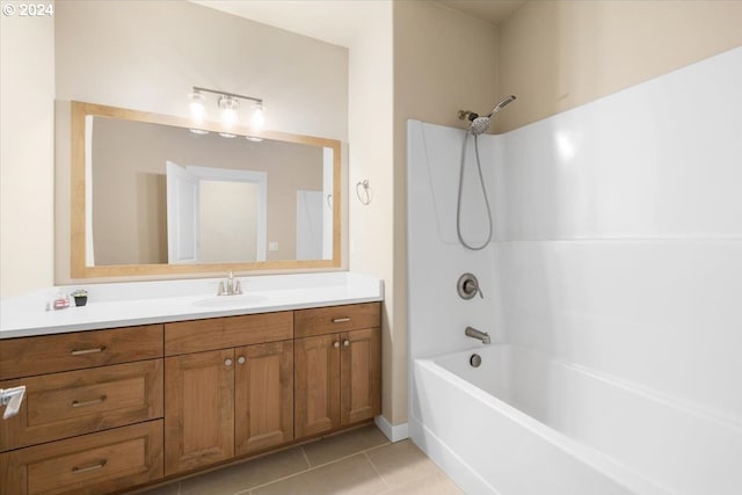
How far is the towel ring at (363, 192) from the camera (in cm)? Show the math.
Opposite edges: (363, 179), (365, 205)
Real size ≈ 18.3 cm
Size in pixels = √((365 - 363)² + (205 - 179)²) = 26 px
Focal length ≈ 330 px
Distance from the camera = focal length · real size / size in pixels = 330 · 18.3 / 26 = 232.3 cm
